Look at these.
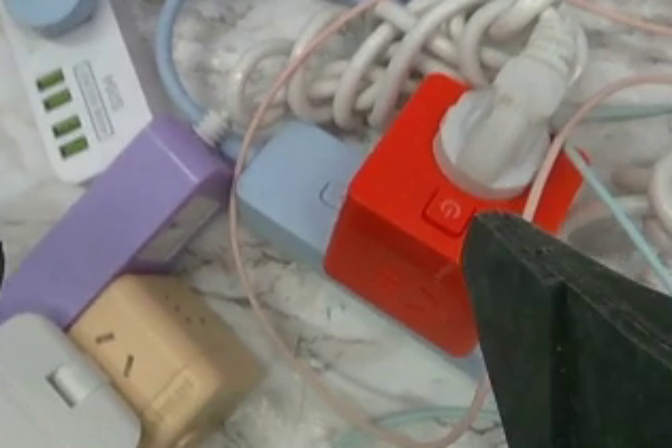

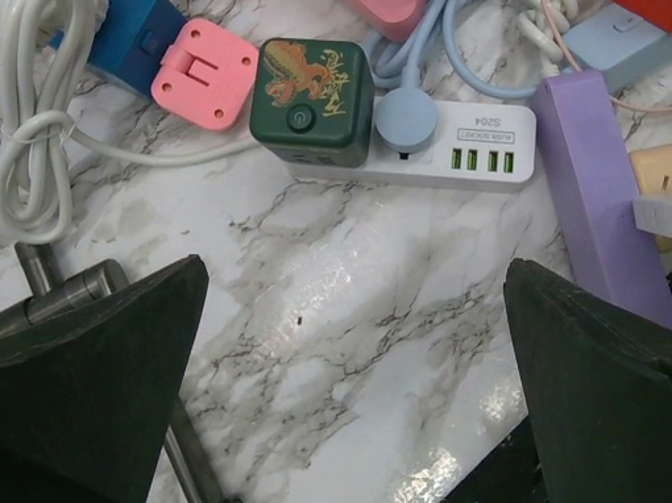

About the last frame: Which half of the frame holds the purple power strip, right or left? Right
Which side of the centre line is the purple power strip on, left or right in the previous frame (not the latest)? Left
